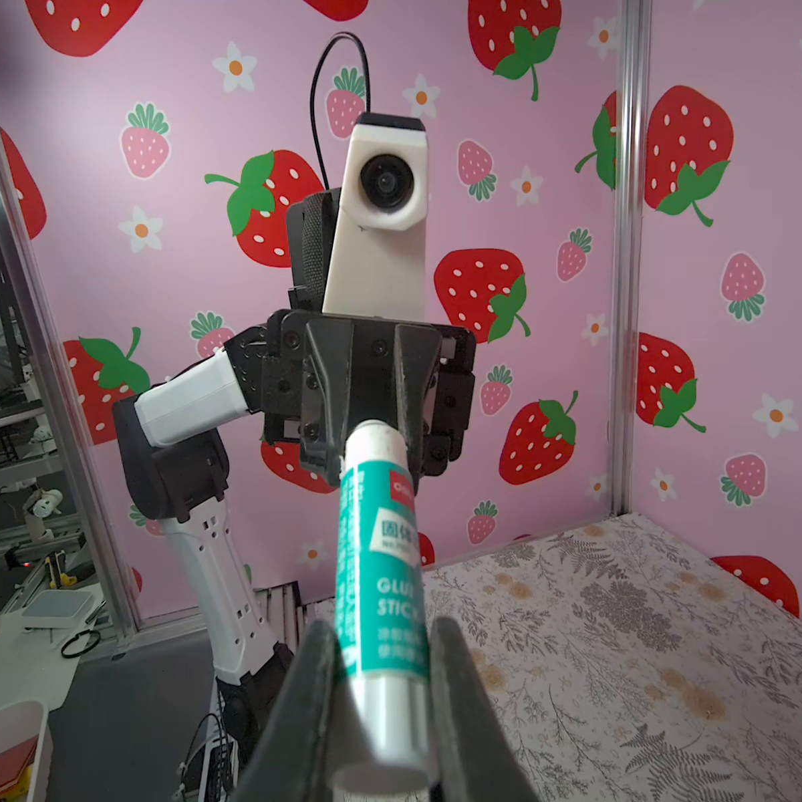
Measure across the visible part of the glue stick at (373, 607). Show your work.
True size: about 1.8 cm
Endpoints: (335, 607), (424, 607)
Apparent size = 424 - 335 = 89 px
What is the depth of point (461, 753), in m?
0.064
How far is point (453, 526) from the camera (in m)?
0.925
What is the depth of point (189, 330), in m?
0.723
